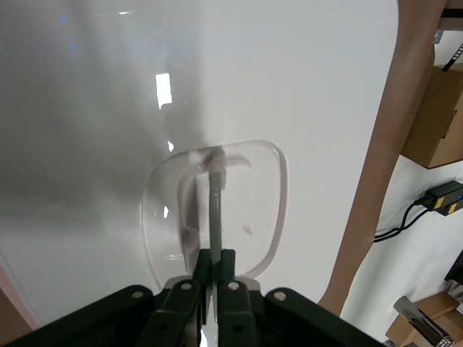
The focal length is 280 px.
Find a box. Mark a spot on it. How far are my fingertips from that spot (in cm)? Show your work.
Where the fingertips would meet: pixel (216, 282), depth ≈ 16.4 cm
Box: pixel (432, 144), depth ≈ 48.0 cm
Ahead = object depth - fingertip depth = 48.0 - 16.4 = 31.6 cm
Right of the fingertips ≈ 35.5 cm
Down from the fingertips ≈ -11.7 cm
Distance = √(ahead² + right² + down²) = √(31.6² + 35.5² + (-11.7)²) = 48.9 cm
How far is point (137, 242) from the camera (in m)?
0.198
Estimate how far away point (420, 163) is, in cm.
50.6
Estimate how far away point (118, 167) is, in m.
0.174
